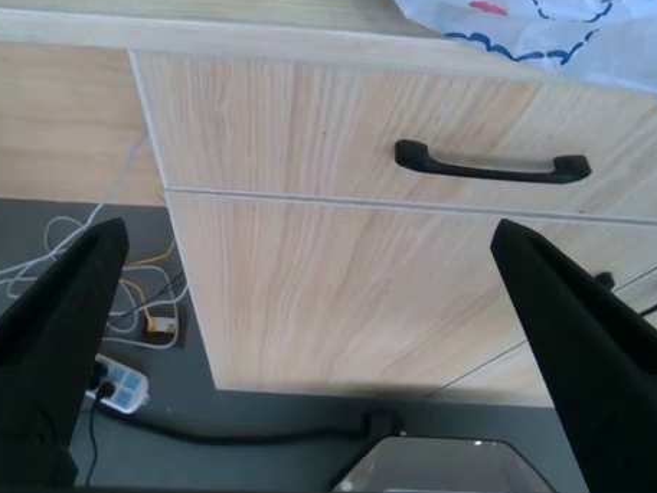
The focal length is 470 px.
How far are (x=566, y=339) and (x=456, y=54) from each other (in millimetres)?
170

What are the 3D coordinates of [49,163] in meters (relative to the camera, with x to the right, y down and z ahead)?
(-0.557, -0.166, 0.897)

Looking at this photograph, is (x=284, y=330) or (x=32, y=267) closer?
(x=284, y=330)

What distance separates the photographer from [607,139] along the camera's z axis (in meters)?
0.29

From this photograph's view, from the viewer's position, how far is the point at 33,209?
983mm

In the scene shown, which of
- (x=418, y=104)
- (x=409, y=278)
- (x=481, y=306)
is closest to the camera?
(x=418, y=104)

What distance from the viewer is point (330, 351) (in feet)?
2.16

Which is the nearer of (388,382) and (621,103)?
(621,103)

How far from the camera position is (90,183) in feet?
3.13

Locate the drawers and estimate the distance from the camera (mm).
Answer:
(366, 294), 491 mm

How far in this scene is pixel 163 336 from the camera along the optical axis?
920 mm

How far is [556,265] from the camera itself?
4.55 inches

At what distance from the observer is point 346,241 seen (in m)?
0.39

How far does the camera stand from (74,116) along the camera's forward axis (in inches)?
31.32

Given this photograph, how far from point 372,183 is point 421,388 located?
61.0 cm

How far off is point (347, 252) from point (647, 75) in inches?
9.52

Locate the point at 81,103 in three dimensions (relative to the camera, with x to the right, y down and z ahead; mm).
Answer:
(-421, -244, 770)

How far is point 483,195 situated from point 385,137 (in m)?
0.10
